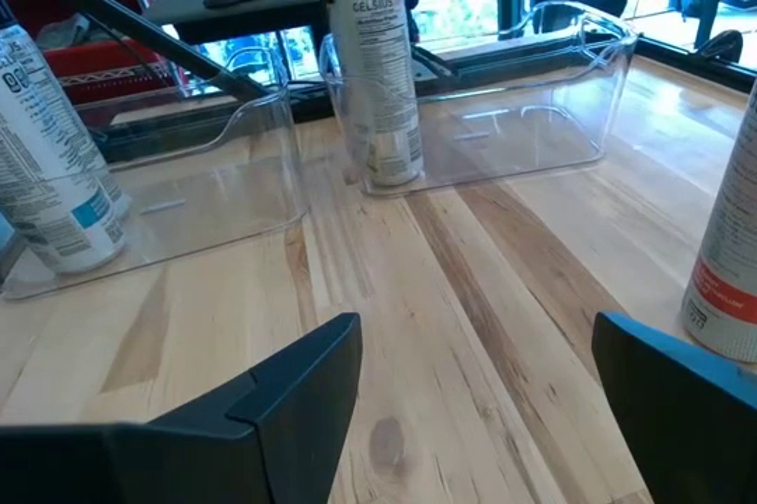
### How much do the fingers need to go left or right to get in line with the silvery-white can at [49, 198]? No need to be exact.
Left 11 in.

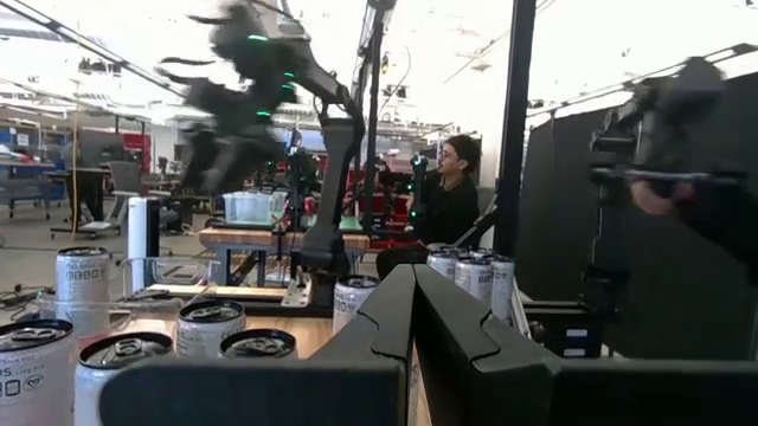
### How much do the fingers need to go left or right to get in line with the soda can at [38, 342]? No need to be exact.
Left 10 in.

